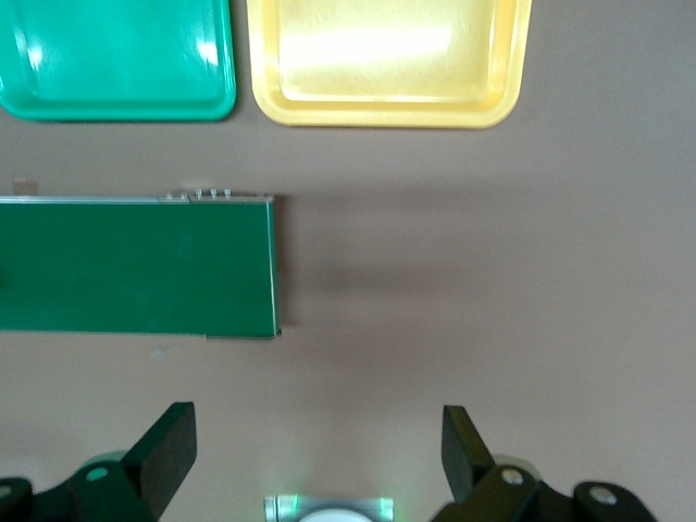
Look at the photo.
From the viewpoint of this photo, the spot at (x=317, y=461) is 0.612 metres away.
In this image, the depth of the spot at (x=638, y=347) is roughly 0.529 metres.
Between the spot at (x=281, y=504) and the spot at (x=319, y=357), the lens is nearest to the spot at (x=319, y=357).
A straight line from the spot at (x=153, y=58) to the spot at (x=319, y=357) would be 0.393 metres long.
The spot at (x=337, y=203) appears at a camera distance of 0.482 metres.
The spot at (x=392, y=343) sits 0.540 metres from the camera.
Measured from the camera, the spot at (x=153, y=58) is 0.437 metres away.
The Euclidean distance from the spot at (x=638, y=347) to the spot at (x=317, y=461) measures 0.461 metres.
